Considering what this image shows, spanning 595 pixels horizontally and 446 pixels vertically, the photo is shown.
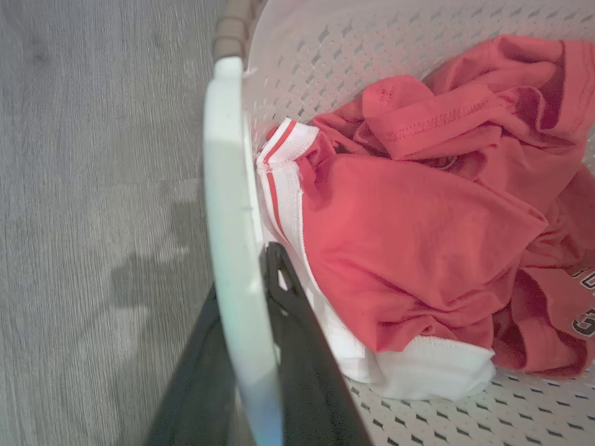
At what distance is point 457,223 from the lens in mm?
179

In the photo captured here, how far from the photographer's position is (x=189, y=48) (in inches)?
14.30

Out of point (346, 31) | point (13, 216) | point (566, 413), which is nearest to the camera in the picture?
point (346, 31)

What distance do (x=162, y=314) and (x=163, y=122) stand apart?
22.7 centimetres

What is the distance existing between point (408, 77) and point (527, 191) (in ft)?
0.331

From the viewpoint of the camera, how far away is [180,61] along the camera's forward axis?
35.9cm

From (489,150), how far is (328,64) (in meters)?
0.106

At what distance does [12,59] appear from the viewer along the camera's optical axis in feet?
1.006

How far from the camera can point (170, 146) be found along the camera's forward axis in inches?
13.72

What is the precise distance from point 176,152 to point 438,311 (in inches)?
12.25

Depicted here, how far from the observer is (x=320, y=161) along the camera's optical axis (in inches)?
7.48

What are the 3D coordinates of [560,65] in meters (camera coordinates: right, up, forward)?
(0.152, 0.091, 0.180)

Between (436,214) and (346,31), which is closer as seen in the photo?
(346,31)

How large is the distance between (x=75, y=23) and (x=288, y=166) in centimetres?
37.4

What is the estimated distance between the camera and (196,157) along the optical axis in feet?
1.167

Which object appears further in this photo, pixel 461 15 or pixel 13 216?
pixel 13 216

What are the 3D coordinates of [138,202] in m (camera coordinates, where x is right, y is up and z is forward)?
(-0.184, 0.024, 0.335)

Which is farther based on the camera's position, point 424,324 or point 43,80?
point 43,80

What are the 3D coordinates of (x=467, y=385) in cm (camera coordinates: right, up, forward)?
(9.7, -9.3, 18.3)

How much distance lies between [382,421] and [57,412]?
1.139ft

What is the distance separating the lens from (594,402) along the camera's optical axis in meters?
0.172

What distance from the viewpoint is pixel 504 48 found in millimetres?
181

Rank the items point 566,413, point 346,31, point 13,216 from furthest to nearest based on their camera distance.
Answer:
point 13,216
point 566,413
point 346,31
